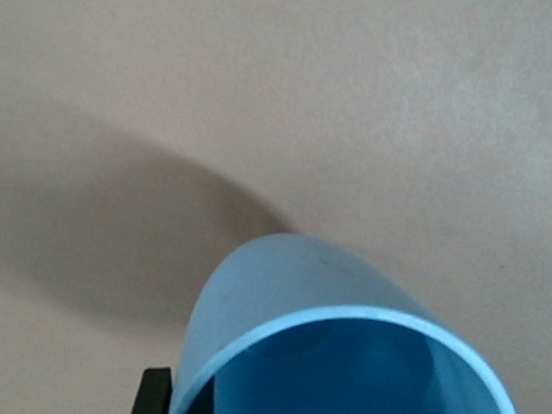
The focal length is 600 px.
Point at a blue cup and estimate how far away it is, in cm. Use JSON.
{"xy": [318, 354], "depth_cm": 22.4}
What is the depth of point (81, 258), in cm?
23.1
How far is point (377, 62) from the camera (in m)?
0.21
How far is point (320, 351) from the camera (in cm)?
22.5
